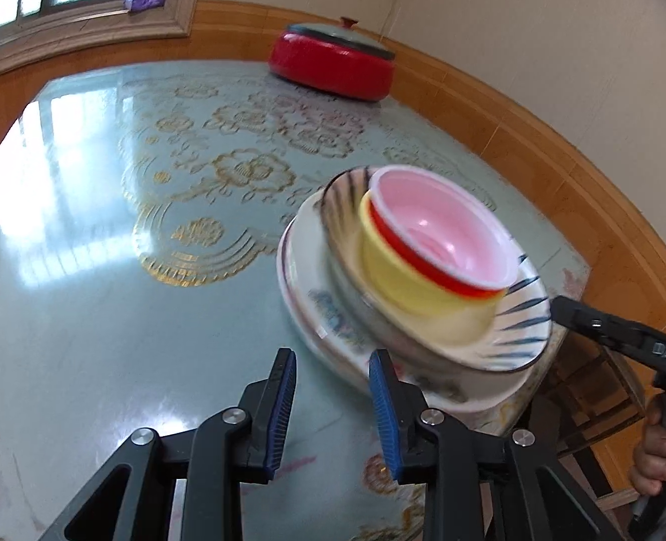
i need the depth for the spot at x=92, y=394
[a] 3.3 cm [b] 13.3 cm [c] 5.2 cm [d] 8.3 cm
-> [b] 13.3 cm
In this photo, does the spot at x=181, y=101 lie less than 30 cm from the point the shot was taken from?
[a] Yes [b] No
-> [b] No
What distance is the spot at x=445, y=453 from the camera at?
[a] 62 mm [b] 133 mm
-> [a] 62 mm
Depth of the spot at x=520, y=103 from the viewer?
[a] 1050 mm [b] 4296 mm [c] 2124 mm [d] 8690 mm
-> [a] 1050 mm
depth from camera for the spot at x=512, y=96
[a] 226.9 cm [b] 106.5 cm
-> [b] 106.5 cm
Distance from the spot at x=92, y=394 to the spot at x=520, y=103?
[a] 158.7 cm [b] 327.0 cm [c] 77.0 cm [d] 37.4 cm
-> [a] 158.7 cm
